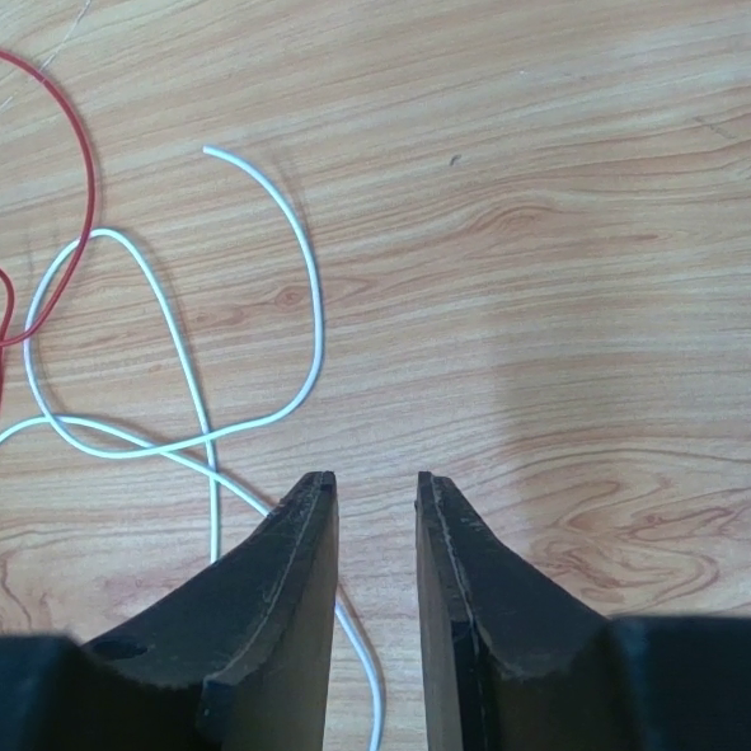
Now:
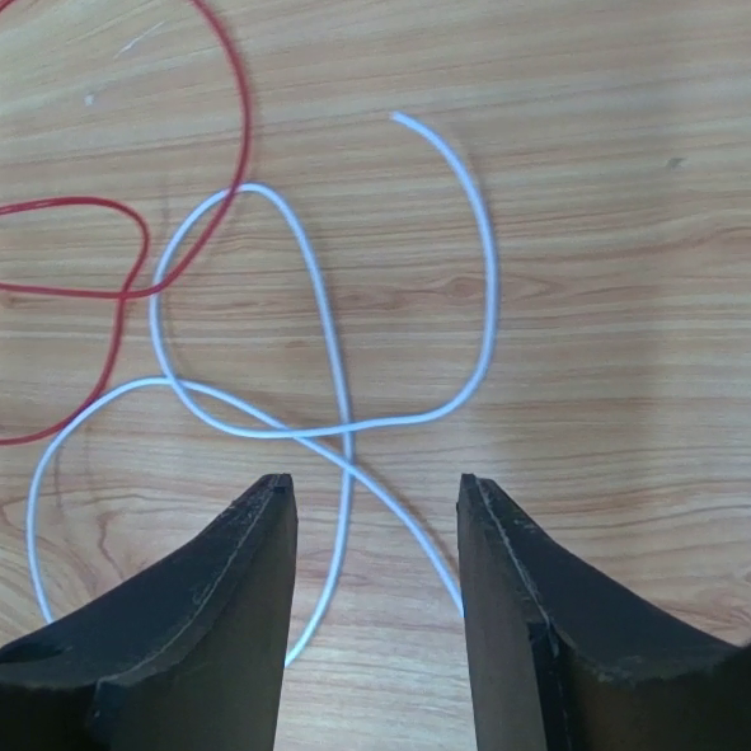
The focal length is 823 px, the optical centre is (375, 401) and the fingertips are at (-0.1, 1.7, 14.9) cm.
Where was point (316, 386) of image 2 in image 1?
[177, 404]
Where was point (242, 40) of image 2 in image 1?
[81, 104]
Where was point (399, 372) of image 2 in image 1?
[247, 381]
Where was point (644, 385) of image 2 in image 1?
[458, 360]
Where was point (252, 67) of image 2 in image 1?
[91, 127]
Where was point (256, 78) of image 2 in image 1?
[95, 135]
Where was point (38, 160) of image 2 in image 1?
out of view
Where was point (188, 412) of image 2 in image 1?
[68, 445]
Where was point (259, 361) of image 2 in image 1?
[126, 389]
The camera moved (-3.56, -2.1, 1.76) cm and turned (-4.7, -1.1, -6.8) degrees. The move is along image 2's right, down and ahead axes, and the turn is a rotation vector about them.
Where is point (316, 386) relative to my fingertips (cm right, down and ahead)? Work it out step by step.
In image 1: (177, 404)
Lens distortion: small
With the camera's turn undone = (177, 404) rotated by (4.7, 1.1, 6.8) degrees = (198, 314)
Parallax in x = 198 - 316 = -118 px
Pixels from centre = 198 - 375 = -177 px
Depth = (focal length * move right - pixels from centre * move ahead) / parallax = (823 * (-3.56) - (-177) * 1.76) / (-118) = (-2929.88 - (-311.52)) / (-118) = -2618.36 / (-118) = 22.2 cm
Right of the camera = (x - centre x) * depth / focal length = (316 - 375) * 22.2 / 823 = -1.6 cm
Down from the camera = (y - centre y) * depth / focal length = (386 - 401) * 22.2 / 823 = -0.4 cm
Offset = (right, down, depth) - fingertips = (-1.6, -0.4, 22.2) - (-0.1, 1.7, 14.9) = (-1.5, -2.1, 7.3) cm
Is that point where the fingertips would close? no
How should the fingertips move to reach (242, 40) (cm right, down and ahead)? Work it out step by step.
In image 1: (81, 104)
Lens distortion: small
With the camera's turn undone = (81, 104) rotated by (4.7, 1.1, 6.8) degrees = (131, -6)
Parallax in x = 131 - 242 = -111 px
Pixels from centre = 131 - 375 = -244 px
Depth = (focal length * move right - pixels from centre * move ahead) / parallax = (823 * (-3.56) - (-244) * 1.76) / (-111) = (-2929.88 - (-429.44)) / (-111) = -2500.44 / (-111) = 22.5 cm
Right of the camera = (x - centre x) * depth / focal length = (242 - 375) * 22.5 / 823 = -3.6 cm
Down from the camera = (y - centre y) * depth / focal length = (40 - 401) * 22.5 / 823 = -9.9 cm
Offset = (right, down, depth) - fingertips = (-3.6, -9.9, 22.5) - (-0.1, 1.7, 14.9) = (-3.5, -11.6, 7.6) cm
Is that point where the fingertips would close? no
